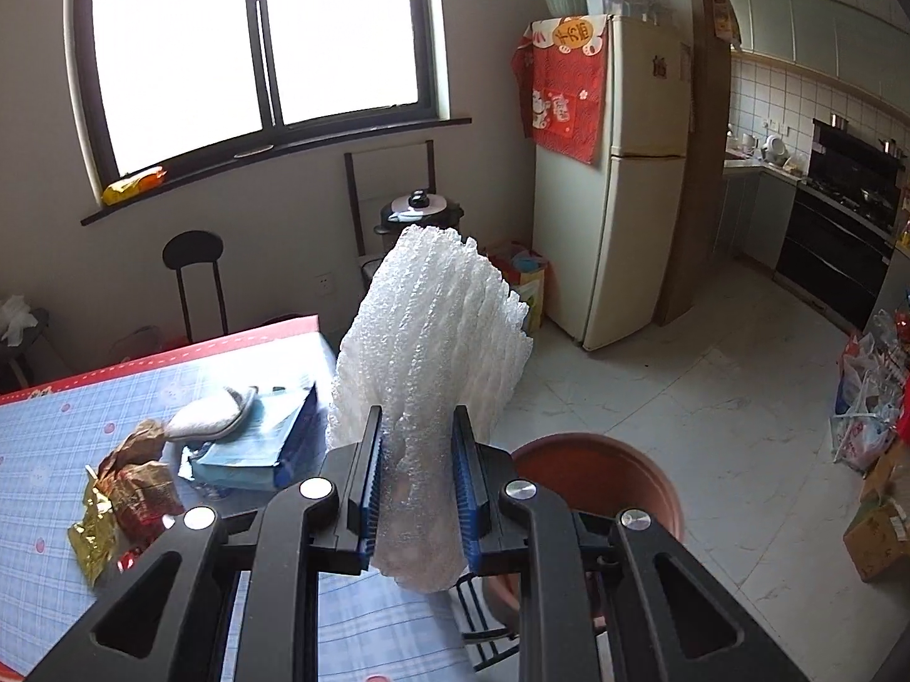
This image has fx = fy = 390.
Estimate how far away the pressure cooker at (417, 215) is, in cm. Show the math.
Actual size ≈ 29.7 cm
Edges: (374, 229), (457, 203)
Size in the image = √((457 - 374)² + (229 - 203)²) = 87 px
Distance from the camera = focal length × actual size / size in the image = 390 × 29.7 / 87 = 133.1 cm
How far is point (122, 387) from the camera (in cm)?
55.5
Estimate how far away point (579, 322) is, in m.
1.57
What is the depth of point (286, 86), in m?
1.24
